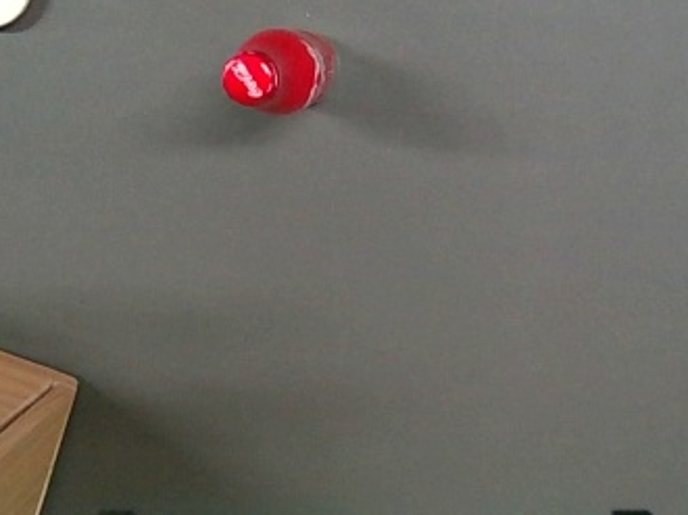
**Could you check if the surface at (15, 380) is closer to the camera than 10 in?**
nope

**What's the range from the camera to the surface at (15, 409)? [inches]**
23.6 in

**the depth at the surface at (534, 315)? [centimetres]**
61.8 cm

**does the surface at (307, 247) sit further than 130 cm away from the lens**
nope

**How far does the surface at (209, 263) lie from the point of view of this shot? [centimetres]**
62.9 cm

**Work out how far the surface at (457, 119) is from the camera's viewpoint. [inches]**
23.1 in

